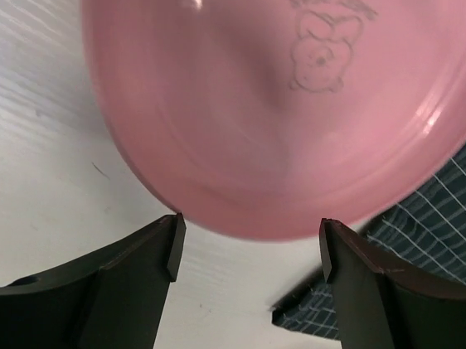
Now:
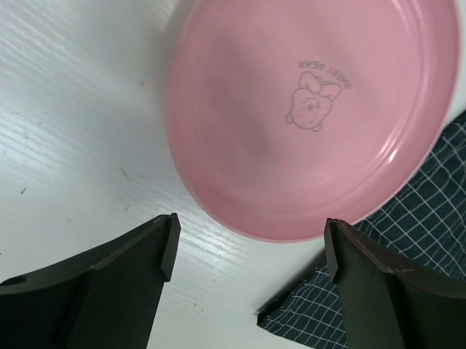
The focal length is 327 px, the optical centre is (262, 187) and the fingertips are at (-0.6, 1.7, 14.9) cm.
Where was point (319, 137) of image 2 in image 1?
[338, 98]
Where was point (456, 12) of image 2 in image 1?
out of view
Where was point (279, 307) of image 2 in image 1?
[296, 305]
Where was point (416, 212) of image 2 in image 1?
[462, 196]
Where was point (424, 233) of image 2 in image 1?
out of view
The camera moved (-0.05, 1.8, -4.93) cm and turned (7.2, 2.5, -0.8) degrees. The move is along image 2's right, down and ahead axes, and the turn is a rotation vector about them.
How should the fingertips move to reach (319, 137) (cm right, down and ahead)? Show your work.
Same point in image 1: (338, 98)
Lens distortion: small
With the camera's turn undone = (338, 98) rotated by (-7.2, -2.5, 0.8) degrees = (322, 142)
Shift in y = 142 - 137 = 5 px, too small to triangulate
Depth by eye ~ 23.6 cm
Right of the camera = (x - centre x) * depth / focal length = (319 - 262) * 23.6 / 327 = 4.1 cm
Down from the camera = (y - centre y) * depth / focal length = (137 - 187) * 23.6 / 327 = -3.6 cm
Offset = (right, down, depth) - fingertips = (4.1, -3.6, 23.6) - (-0.6, 1.7, 14.9) = (4.7, -5.3, 8.7) cm
Is that point where the fingertips would close? no
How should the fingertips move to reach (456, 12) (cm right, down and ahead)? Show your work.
Same point in image 1: out of view, so can't triangulate
Depth by eye ~ 19.6 cm
Right of the camera ~ 11.8 cm
Down from the camera ~ -10.7 cm
Offset = (right, down, depth) - fingertips = (11.8, -10.7, 19.6) - (-0.6, 1.7, 14.9) = (12.4, -12.4, 4.7) cm
Is that point where the fingertips would close? no
